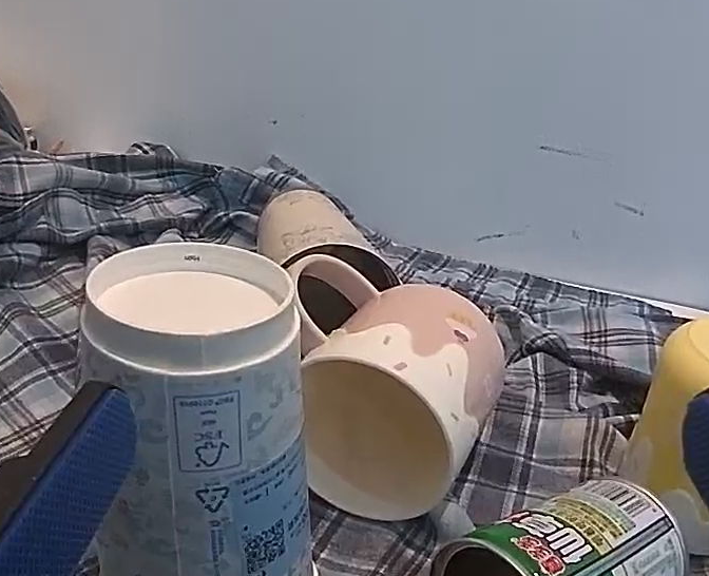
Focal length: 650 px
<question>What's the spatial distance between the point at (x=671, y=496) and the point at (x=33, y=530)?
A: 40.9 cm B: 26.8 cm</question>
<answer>B</answer>
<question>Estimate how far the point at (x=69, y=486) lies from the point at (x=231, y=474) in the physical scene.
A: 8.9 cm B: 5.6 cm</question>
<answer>A</answer>
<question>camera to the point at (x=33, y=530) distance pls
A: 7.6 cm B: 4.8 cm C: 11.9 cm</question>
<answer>A</answer>
